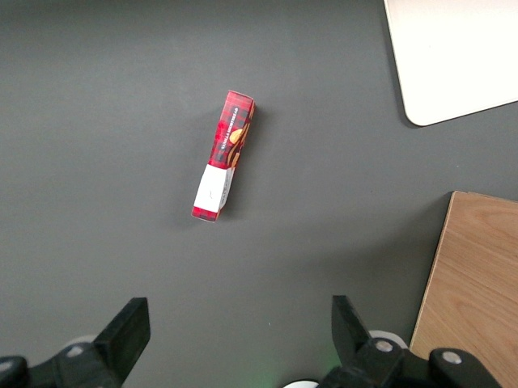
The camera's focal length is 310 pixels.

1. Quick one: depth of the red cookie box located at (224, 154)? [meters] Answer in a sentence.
The distance between the lens and the red cookie box located at (224, 154) is 0.517 metres.
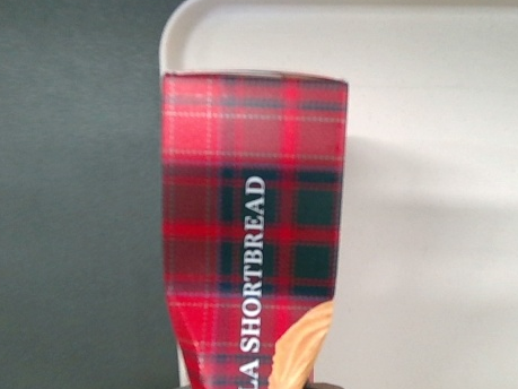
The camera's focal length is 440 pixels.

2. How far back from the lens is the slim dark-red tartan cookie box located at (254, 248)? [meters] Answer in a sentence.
The depth of the slim dark-red tartan cookie box located at (254, 248) is 0.094 metres.
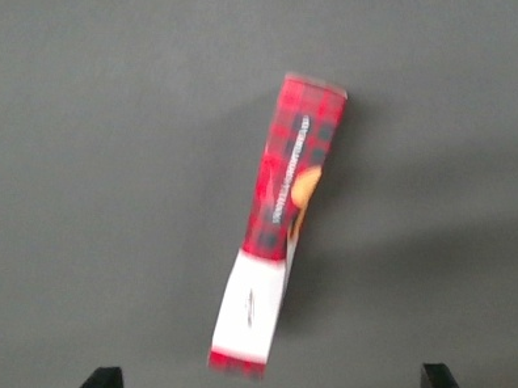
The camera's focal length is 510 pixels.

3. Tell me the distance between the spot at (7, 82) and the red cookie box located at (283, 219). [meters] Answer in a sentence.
In the real scene, the spot at (7, 82) and the red cookie box located at (283, 219) are separated by 0.261 metres, point to point.
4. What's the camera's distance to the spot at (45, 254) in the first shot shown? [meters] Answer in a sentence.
The picture puts the spot at (45, 254) in the first shot shown at a depth of 0.639 metres.
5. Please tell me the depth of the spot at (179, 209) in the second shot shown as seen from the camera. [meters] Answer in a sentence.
The spot at (179, 209) in the second shot shown appears at a camera distance of 0.095 metres.
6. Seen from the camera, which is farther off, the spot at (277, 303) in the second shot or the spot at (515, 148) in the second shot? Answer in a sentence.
Comparing the spot at (277, 303) in the second shot with the spot at (515, 148) in the second shot, the object at greater depth is the spot at (515, 148) in the second shot.
